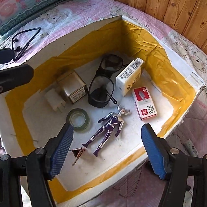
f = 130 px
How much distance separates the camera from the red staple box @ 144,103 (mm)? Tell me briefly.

About 267 millimeters.

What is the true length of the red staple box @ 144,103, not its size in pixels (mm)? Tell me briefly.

I make the red staple box @ 144,103 about 70 millimeters.

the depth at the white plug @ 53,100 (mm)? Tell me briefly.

The camera is 264 millimeters from the white plug @ 53,100.

